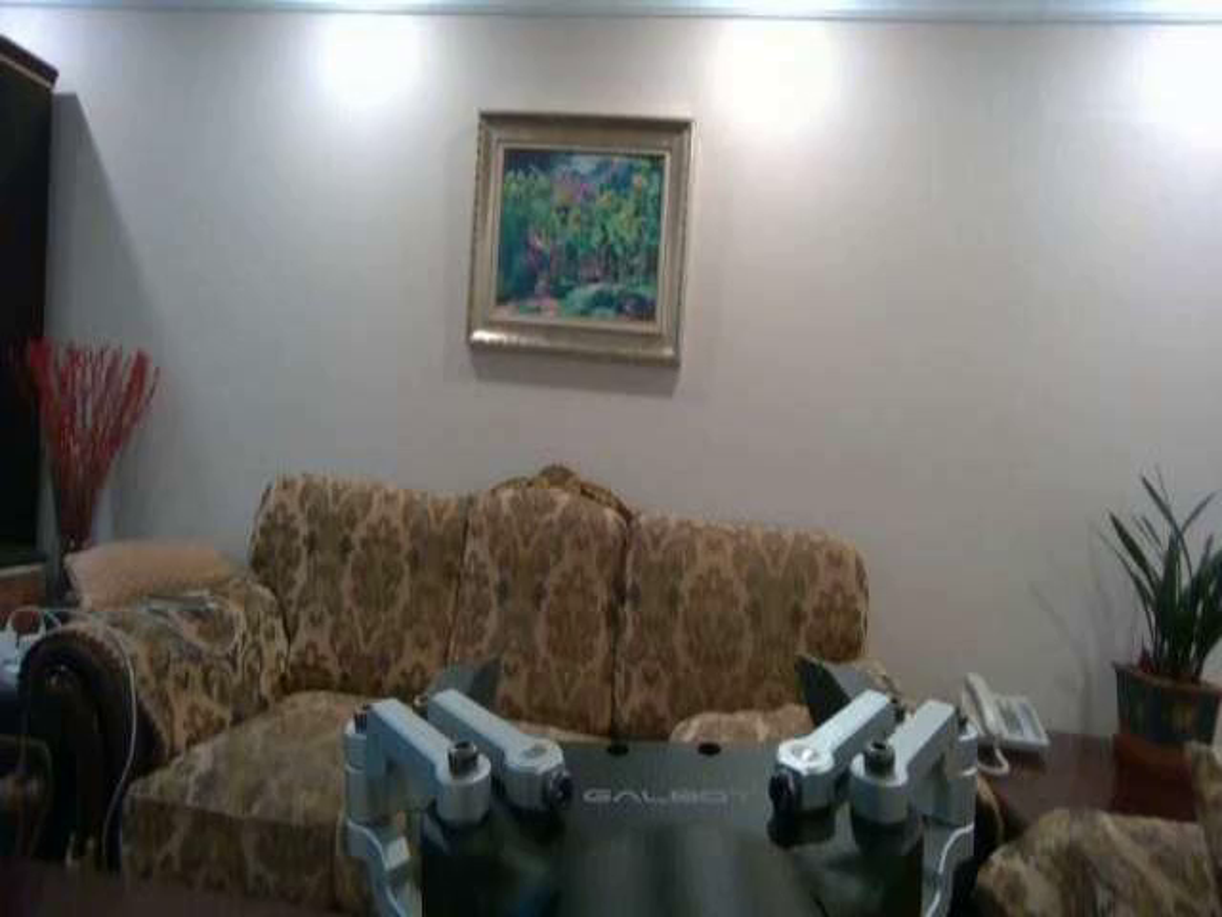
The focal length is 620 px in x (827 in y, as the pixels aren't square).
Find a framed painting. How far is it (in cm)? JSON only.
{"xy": [579, 234], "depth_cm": 224.3}
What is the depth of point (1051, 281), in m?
2.079
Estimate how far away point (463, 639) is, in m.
1.957
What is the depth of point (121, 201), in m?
2.454
